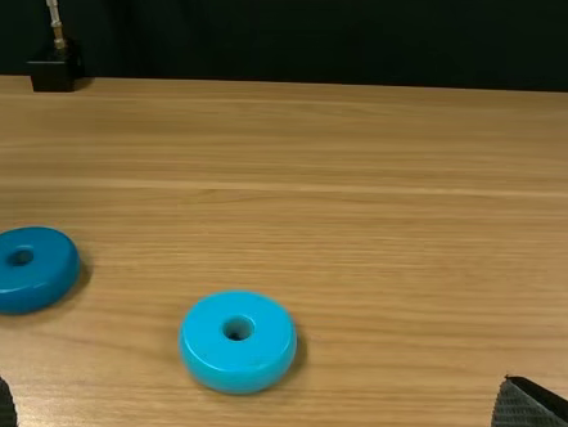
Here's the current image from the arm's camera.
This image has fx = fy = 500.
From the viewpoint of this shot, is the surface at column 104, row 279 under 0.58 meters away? Yes.
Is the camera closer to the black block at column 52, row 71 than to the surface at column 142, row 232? No.
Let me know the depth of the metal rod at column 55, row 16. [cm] 55.2
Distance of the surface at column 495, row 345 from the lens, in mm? 296
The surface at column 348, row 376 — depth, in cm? 27.1
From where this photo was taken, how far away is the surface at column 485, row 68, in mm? 686
